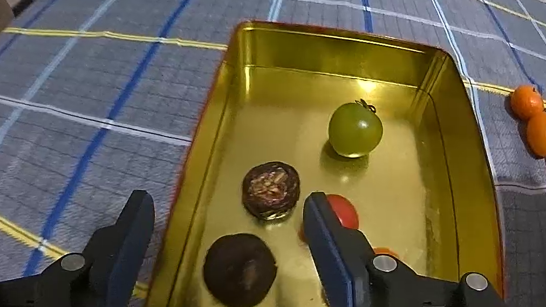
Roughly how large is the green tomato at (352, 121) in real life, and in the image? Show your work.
Actual size ≈ 3.6 cm
Edges: (348, 102), (360, 156)
Apparent size = √((360 - 348)² + (156 - 102)²) = 55 px
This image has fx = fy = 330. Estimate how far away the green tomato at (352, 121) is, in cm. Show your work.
Distance = focal length × actual size / apparent size = 330 × 3.6 / 55 = 21.6 cm
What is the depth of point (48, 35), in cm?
34.7
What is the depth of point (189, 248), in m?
0.18
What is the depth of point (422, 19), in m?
0.33
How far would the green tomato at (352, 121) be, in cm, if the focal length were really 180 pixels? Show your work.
Distance = focal length × actual size / apparent size = 180 × 3.6 / 55 = 11.8 cm
